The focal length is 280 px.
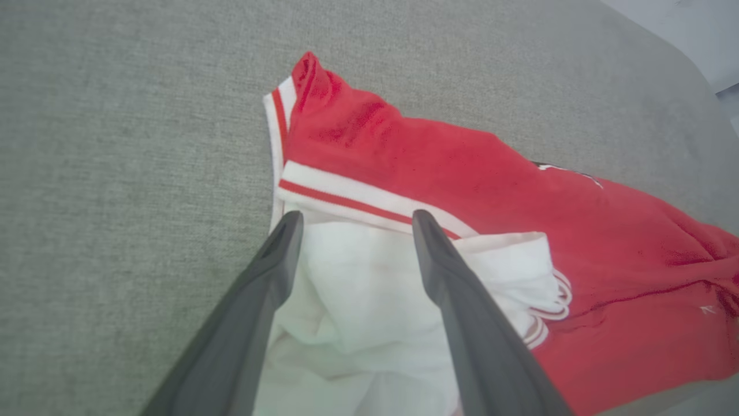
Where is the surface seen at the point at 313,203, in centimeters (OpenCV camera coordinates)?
(-2.6, 0.3, 13.4)

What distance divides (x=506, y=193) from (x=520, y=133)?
60 millimetres

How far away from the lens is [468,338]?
0.062 meters

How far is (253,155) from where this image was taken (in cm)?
13.4

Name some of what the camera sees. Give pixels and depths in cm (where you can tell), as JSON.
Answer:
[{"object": "garment", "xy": [432, 162], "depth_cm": 15.6}, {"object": "bunched white sleeve", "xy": [358, 289]}]

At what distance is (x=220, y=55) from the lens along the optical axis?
0.143 metres

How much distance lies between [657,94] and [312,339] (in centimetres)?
43.8

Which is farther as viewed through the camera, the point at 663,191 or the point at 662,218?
the point at 663,191

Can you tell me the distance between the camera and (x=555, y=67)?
0.242 metres

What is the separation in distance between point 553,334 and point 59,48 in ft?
0.964

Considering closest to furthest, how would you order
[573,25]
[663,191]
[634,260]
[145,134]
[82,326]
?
[82,326] < [145,134] < [634,260] < [663,191] < [573,25]

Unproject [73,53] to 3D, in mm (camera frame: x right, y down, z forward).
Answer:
(-133, -65, 120)

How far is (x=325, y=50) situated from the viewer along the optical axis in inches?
6.51

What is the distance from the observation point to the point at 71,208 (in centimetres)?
10.5

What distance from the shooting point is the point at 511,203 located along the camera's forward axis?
0.563 ft

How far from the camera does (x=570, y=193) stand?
0.591 feet

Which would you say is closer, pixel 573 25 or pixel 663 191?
pixel 663 191

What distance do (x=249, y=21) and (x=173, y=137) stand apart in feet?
0.261
